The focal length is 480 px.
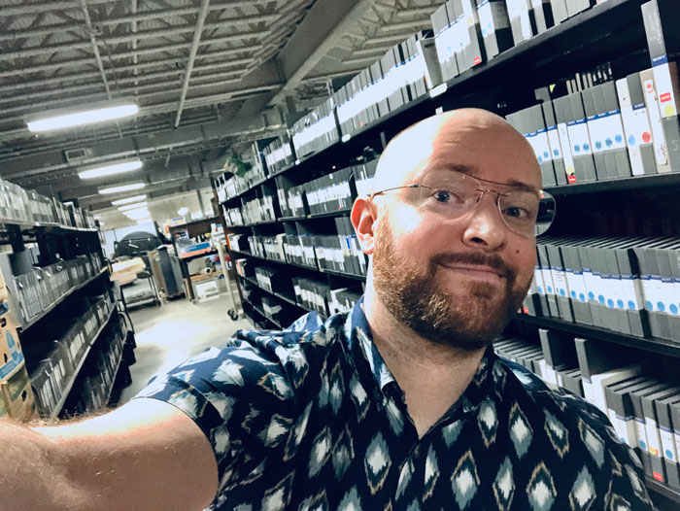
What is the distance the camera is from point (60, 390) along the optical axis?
2.83 meters

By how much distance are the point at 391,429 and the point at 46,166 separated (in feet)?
32.9

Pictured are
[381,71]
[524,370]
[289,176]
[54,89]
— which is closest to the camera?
[524,370]

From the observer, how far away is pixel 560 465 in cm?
93

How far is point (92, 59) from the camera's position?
543 centimetres

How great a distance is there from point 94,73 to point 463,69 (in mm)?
5478

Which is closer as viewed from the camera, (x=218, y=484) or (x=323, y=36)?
(x=218, y=484)

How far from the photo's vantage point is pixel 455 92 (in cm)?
215

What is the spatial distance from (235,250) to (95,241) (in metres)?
2.14

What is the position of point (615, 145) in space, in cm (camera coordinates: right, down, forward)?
(89, -36, 154)

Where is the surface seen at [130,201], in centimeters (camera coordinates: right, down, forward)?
(-777, -200, 1767)

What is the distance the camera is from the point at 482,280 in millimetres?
912

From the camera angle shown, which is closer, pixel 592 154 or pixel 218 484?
pixel 218 484

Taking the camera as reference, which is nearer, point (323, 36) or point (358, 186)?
point (358, 186)

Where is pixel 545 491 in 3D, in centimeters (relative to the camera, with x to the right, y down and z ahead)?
(39, 45, 91)

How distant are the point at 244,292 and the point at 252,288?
53 centimetres

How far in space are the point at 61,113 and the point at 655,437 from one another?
5717mm

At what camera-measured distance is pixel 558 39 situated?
1.57 m

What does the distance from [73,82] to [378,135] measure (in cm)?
525

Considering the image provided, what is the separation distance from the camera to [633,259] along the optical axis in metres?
1.58

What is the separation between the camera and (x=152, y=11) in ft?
14.9

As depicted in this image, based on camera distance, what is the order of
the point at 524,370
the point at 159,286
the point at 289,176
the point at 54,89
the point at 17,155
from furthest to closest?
the point at 159,286 → the point at 17,155 → the point at 54,89 → the point at 289,176 → the point at 524,370

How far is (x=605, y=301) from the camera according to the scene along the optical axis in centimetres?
169
